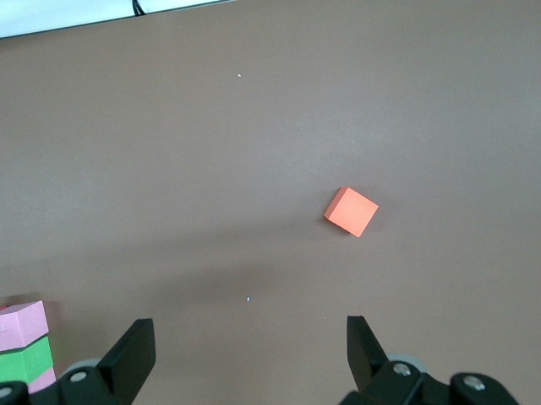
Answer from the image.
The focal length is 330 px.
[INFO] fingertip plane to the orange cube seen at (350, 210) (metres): 0.371
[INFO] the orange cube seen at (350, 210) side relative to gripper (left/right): right
